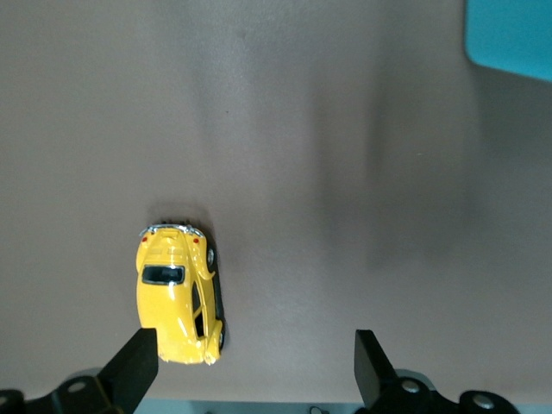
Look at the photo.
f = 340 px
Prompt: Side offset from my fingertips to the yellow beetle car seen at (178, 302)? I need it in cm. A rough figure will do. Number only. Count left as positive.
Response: +5

